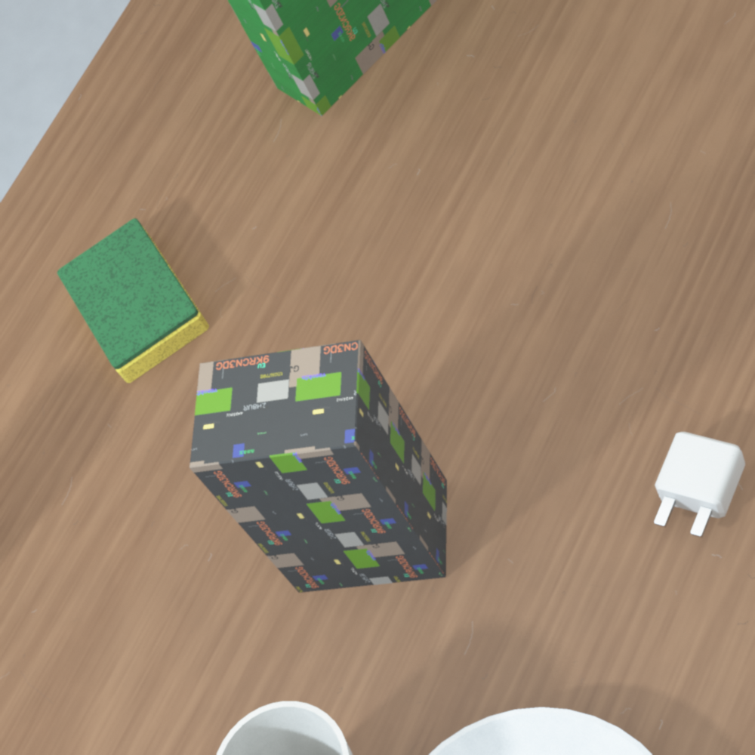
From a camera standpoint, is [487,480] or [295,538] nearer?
[295,538]

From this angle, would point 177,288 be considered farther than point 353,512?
Yes

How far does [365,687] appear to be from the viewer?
99.0cm

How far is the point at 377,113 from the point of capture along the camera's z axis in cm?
121.4

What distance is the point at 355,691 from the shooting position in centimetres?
99.1

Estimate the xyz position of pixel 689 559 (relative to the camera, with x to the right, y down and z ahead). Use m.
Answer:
(0.177, 0.103, 0.967)

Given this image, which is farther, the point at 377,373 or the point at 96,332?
the point at 96,332

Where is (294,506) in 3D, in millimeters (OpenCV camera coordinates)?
(-45, 71, 935)

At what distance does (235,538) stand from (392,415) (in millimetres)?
177

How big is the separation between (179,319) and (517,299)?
22.8 cm

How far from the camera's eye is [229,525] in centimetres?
107.7

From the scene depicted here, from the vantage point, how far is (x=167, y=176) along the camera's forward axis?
1.247 metres

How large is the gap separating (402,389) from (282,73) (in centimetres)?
27.3

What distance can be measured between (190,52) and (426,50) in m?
0.195

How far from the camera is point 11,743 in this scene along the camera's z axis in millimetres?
1046

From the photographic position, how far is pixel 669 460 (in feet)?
3.201

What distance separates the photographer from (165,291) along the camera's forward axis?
115.8cm
